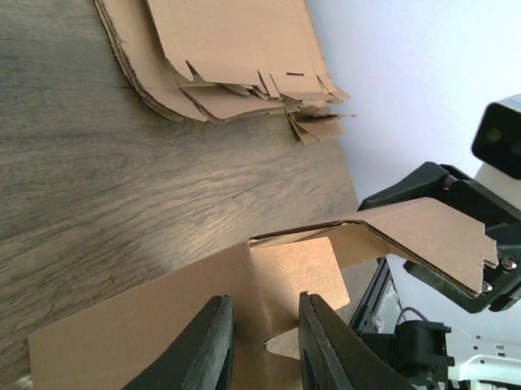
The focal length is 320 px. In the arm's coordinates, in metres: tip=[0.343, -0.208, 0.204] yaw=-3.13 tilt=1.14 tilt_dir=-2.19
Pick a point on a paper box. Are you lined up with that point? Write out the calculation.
Paper box: at (100, 347)
Where the gripper would land if it went straight down: (265, 313)
Gap right in the picture ≈ -0.002 m
Gap up in the picture ≈ -0.012 m
Picture right, in the arm's axes = (cos(yaw), sin(yaw)) = (cos(-3.13), sin(-3.13)) = (-1.000, -0.012)
Picture up, in the arm's axes = (-sin(yaw), cos(yaw)) = (0.012, -1.000)
Move = gap right · picture right + gap up · picture up = -0.002 · (-1.000, -0.012) + (-0.012) · (0.012, -1.000) = (0.002, 0.012) m
New position = tip + move = (0.343, -0.208) + (0.002, 0.012) = (0.345, -0.196) m
Length of the move = √(0.002² + 0.012²) = 0.012 m
Lined up (within 0.02 m)? 0.012 < 0.02, so yes
